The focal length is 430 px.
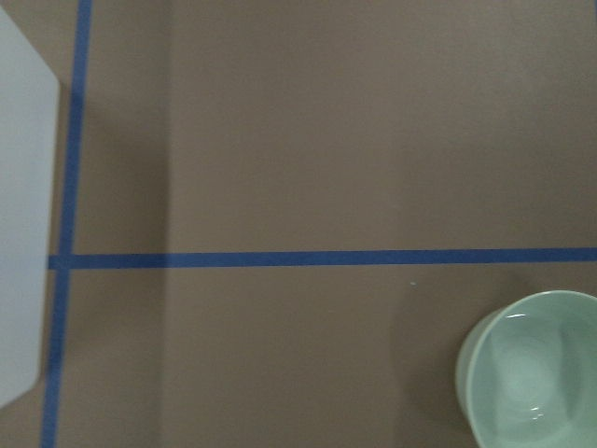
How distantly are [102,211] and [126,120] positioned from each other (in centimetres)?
6.6

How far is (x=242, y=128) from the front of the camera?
0.311 metres

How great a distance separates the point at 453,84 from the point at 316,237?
0.155 m

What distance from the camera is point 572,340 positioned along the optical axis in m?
0.303

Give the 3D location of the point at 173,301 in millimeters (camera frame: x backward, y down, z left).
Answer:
(-293, 51, 85)

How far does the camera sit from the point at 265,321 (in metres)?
0.294

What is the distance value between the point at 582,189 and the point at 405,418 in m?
0.209

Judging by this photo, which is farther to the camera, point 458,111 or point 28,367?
point 458,111

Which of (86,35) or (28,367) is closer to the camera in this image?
(28,367)

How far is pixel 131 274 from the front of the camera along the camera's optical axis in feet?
0.964

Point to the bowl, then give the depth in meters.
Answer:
(532, 374), 0.298 meters

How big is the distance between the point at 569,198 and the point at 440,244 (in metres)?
0.103

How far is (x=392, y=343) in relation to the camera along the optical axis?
0.973ft

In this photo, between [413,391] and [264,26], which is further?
[264,26]

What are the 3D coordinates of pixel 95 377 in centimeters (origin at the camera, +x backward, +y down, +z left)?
(-28.4, 9.9, 13.3)

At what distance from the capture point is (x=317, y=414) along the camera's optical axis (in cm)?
28.8

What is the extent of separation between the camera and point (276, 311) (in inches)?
11.63

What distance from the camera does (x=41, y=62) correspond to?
0.923 ft
